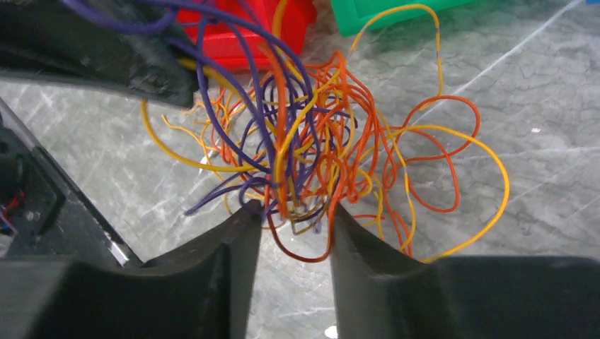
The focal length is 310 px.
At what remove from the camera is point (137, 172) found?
0.317 meters

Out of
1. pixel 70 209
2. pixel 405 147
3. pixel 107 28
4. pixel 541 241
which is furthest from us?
pixel 70 209

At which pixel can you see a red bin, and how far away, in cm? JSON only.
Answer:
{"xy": [221, 49], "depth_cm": 24.8}

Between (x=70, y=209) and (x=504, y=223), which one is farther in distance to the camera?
(x=70, y=209)

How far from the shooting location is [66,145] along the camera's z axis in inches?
14.98

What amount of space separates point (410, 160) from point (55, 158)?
0.426 meters

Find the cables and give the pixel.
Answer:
(326, 148)

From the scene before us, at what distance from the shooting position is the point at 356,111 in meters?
0.230

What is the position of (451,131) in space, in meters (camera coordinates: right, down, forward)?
(0.095, -0.024, 0.198)

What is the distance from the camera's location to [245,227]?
106 millimetres

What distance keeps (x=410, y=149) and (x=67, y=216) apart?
37.9 centimetres

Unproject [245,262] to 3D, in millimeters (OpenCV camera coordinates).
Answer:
(-21, 33, 106)

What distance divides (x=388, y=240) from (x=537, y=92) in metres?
0.129

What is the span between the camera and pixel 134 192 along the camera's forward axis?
0.314 metres

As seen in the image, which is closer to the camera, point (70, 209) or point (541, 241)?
point (541, 241)

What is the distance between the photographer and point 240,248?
9.9 centimetres

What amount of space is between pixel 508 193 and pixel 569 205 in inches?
1.16

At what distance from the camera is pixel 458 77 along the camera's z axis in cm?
20.6

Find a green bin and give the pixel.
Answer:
(369, 7)

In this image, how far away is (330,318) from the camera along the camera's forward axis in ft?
0.689
